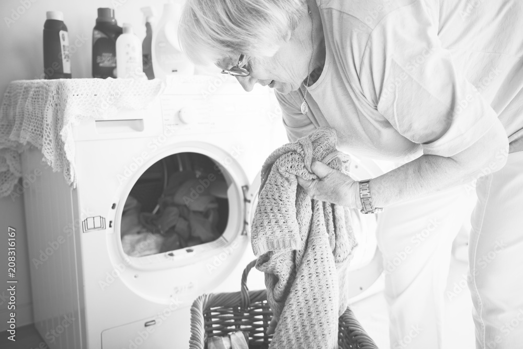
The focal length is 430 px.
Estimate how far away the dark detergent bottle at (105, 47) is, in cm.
159.7
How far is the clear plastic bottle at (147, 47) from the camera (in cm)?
165.3
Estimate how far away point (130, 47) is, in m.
1.476
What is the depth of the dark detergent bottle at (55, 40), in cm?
153.1
